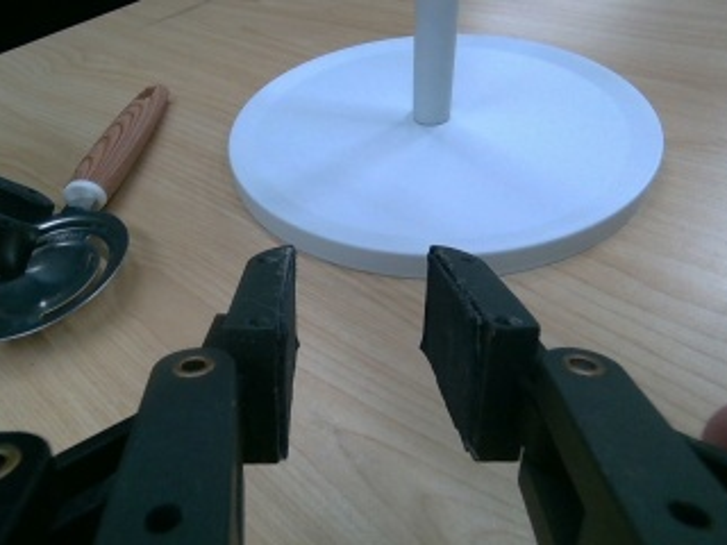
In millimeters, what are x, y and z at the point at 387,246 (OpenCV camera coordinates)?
(9, -10, 187)

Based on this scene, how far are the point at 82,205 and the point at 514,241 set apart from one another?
0.621 feet

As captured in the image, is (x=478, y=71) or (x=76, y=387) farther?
(x=478, y=71)

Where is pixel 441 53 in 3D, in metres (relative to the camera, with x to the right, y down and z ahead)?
(0.035, -0.098, 0.224)

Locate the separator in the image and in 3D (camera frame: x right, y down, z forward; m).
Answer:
(69, 273), at (-0.115, 0.000, 0.186)

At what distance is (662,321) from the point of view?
6.72 inches

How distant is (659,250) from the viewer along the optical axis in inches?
7.63

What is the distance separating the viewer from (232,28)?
0.40 metres

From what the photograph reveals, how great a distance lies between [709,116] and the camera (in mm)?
257

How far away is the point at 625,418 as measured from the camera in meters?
0.06

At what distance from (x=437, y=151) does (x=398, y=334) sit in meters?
0.10

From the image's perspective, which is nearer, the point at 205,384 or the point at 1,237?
the point at 205,384

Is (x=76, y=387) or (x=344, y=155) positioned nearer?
(x=76, y=387)

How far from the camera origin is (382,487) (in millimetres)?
136

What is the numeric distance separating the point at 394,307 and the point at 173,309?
8.4 centimetres

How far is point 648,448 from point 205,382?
5.4 centimetres

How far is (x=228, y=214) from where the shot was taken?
0.738ft

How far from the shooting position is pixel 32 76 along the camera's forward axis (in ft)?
1.19
